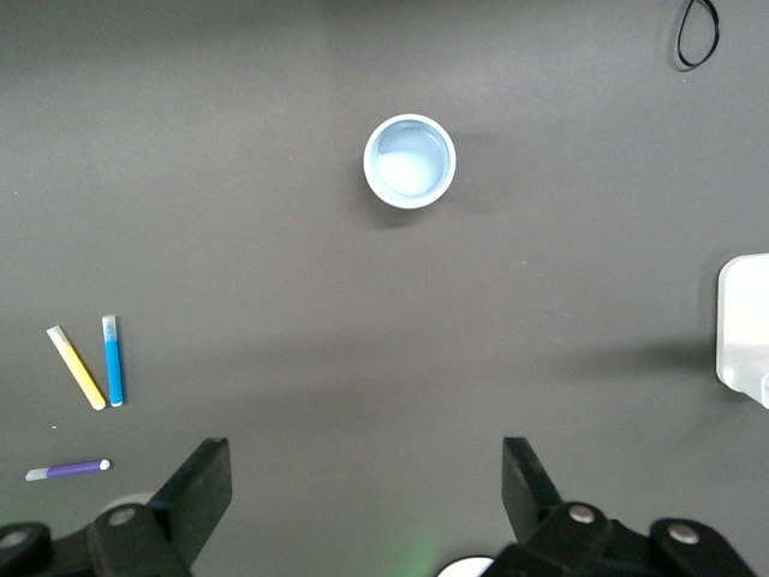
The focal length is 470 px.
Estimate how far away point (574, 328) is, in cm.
57.8
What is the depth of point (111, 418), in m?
0.67
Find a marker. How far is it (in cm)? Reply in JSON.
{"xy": [65, 349], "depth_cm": 64.1}
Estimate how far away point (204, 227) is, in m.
0.59
